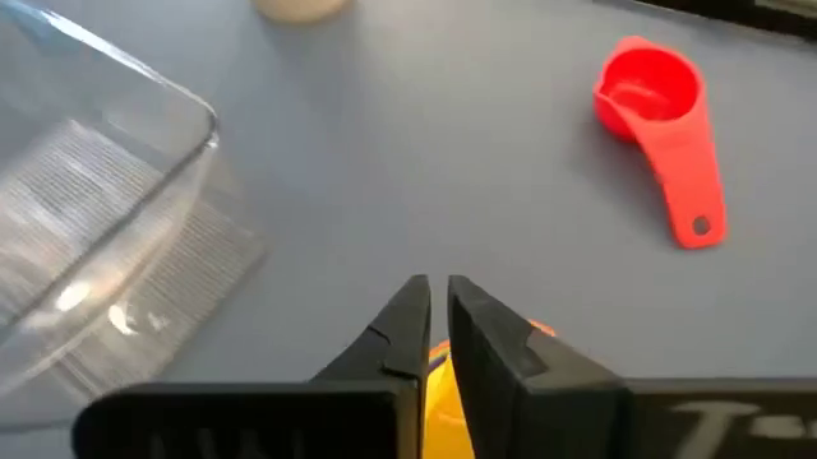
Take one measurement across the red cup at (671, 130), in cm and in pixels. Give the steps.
Real span ≈ 12.8 cm
Endpoints: (617, 45), (726, 215)
Apparent span = sqrt((726 - 617)^2 + (215 - 45)^2) = 202 px
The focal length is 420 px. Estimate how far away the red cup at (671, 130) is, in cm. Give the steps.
Depth = focal length * real span / apparent span = 420 * 12.8 / 202 = 26.6 cm
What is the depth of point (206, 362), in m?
0.240
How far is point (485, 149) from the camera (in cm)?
29.5
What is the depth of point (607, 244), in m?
0.255
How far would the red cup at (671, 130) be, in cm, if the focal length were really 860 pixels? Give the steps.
Depth = focal length * real span / apparent span = 860 * 12.8 / 202 = 54.5 cm
